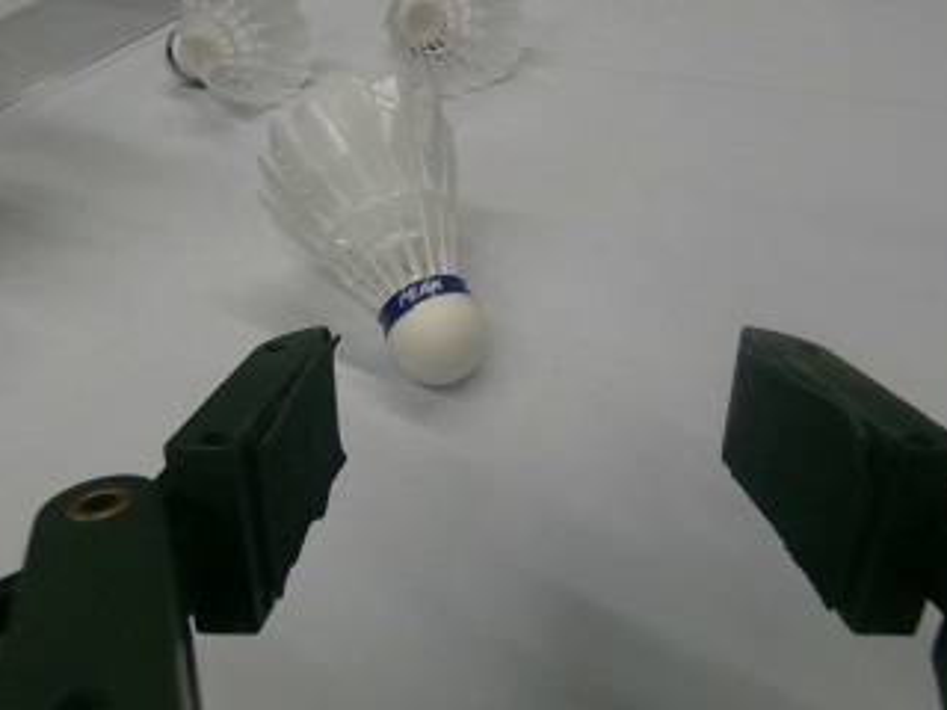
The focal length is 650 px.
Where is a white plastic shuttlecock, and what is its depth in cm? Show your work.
Position in the image: (359, 167)
Edges: (344, 81), (389, 346)
Size in the image = sqrt((389 - 344)**2 + (346 - 81)**2) = 269 px
Physical size ~ 7.3 cm
Distance from the camera = focal length * physical size / size in the image = 650 * 7.3 / 269 = 17.6 cm
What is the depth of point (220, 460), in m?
0.066
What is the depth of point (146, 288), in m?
0.219
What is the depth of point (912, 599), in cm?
7.1
